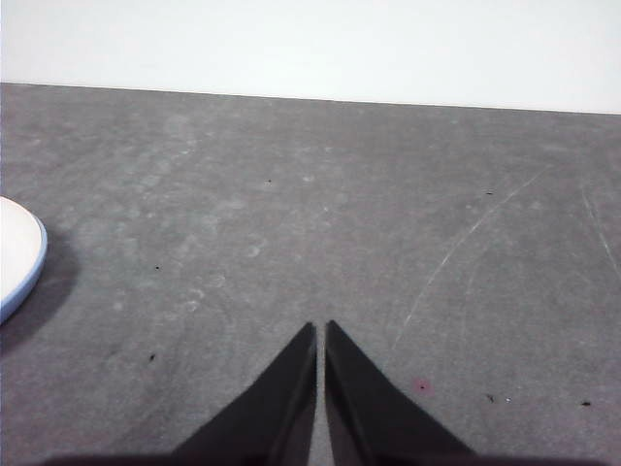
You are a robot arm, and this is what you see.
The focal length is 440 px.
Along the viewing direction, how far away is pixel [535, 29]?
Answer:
about 61.9 cm
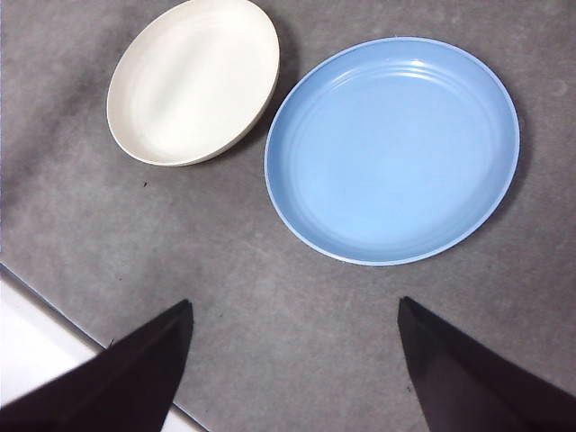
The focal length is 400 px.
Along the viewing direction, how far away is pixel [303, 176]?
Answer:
about 35.9 cm
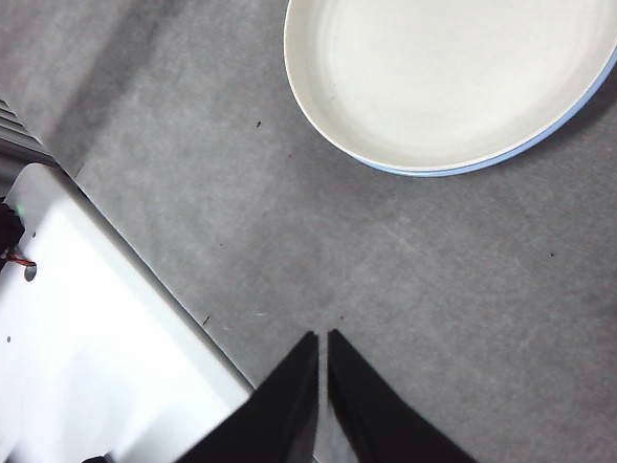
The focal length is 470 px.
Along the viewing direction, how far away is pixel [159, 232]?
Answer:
about 40.4 cm
